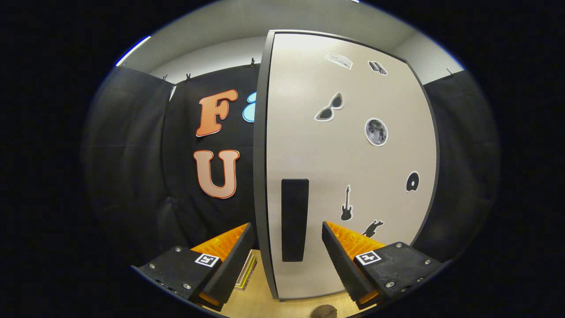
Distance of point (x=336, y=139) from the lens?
around 7 inches
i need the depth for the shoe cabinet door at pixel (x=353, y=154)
around 7 inches
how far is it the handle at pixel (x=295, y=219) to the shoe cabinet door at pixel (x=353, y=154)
around 5 inches
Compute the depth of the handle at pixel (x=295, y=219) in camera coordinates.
around 7 inches
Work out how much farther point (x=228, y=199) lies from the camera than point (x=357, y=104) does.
around 22 inches
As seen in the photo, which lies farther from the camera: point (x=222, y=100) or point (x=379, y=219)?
point (x=222, y=100)
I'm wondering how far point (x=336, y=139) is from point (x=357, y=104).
around 3 inches
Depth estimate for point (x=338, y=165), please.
around 7 inches
